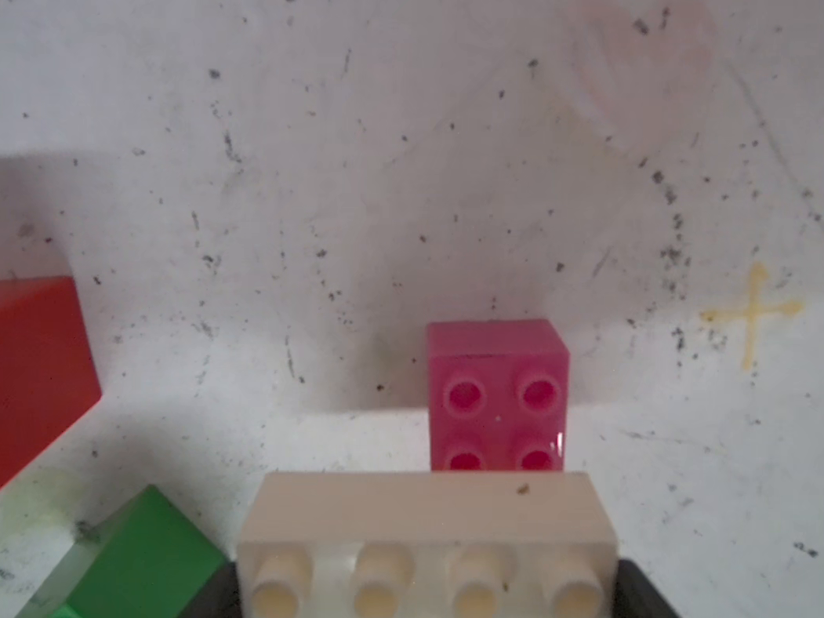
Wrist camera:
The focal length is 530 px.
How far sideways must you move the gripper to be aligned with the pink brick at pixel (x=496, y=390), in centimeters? 1.4 cm to the right.
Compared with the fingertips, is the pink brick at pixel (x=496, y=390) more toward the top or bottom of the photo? Top.
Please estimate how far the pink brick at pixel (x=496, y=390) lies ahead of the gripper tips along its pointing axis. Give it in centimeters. About 3.2 cm.
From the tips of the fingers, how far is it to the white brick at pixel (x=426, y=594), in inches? About 0.4 in.
